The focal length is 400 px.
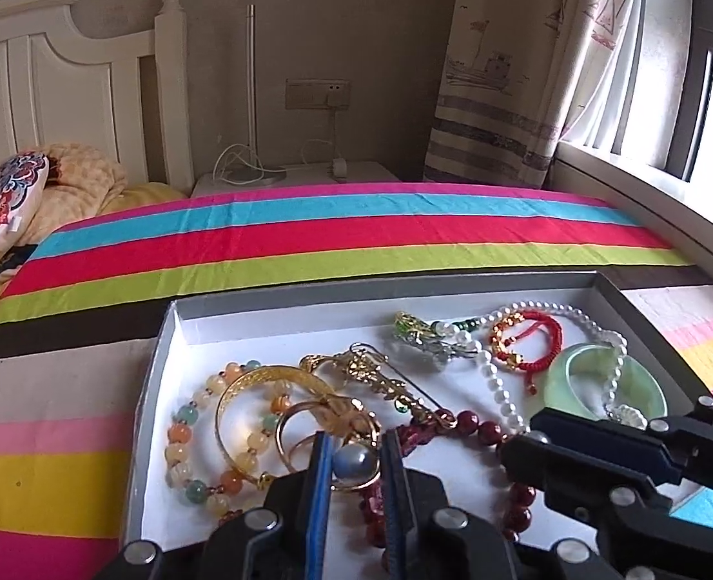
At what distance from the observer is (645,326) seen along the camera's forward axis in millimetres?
215

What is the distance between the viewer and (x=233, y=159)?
96.0cm

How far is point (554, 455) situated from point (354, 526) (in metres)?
0.079

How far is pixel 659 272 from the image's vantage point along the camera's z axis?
1.189 feet

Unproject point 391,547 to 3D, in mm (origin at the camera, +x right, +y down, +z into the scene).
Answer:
(8, 54, 71)

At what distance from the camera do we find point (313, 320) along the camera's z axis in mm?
223

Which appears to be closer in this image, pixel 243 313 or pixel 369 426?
pixel 369 426

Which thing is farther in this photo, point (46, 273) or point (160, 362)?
point (46, 273)

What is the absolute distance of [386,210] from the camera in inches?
16.04

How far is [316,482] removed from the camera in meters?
0.089

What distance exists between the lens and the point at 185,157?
3.108 ft

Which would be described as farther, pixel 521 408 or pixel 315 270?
pixel 315 270

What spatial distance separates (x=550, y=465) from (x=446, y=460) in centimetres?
6.3

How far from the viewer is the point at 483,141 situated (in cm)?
81.3

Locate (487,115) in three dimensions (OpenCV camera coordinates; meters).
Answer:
(0.284, -0.395, 0.791)

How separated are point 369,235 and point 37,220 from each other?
0.706 metres

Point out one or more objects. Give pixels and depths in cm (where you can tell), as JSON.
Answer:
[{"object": "nightstand", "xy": [294, 177]}, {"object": "pastel bead bracelet", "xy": [181, 439]}, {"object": "striped bedspread", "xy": [345, 232], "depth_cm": 35.5}, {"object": "shallow white box", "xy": [204, 322], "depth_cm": 20.7}]

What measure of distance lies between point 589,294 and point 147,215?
0.430m
